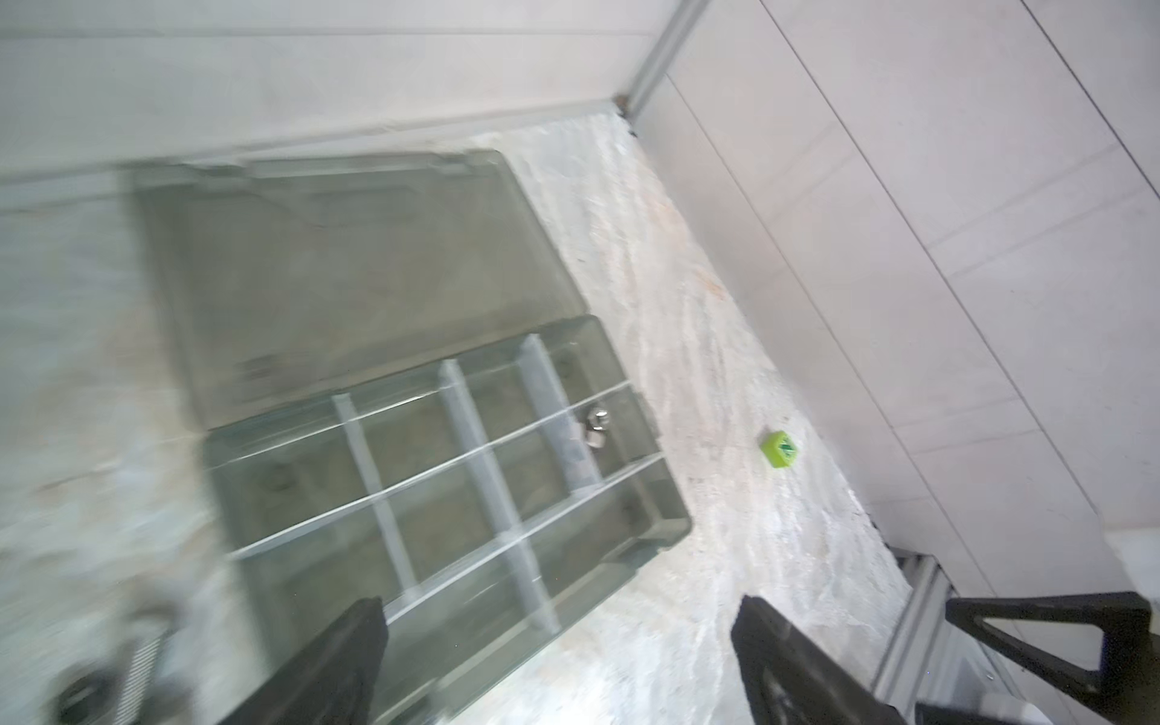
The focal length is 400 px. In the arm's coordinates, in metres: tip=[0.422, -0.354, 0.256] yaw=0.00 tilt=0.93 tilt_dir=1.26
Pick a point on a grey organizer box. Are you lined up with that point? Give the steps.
Grey organizer box: at (425, 489)
Where the gripper would land if lowered straight down: (433, 586)
Error right in the picture ~ -0.014 m
Error up in the picture ~ 0.063 m
Picture right, in the arm's axes = (cos(yaw), sin(yaw)) = (cos(0.00), sin(0.00)) = (1.000, 0.000)
Picture up, in the arm's axes = (-sin(yaw), cos(yaw)) = (0.000, 1.000)
Move = error right * picture right + error up * picture up = -0.014 * (1.000, 0.000) + 0.063 * (0.000, 1.000) = (-0.014, 0.063) m
Goal = tip + move = (0.422, -0.354) + (-0.014, 0.063) = (0.408, -0.291) m
Distance to move = sqrt((-0.014)**2 + 0.063**2) = 0.065 m
Lined up (within 0.02 m)? 0.065 >= 0.02, so no
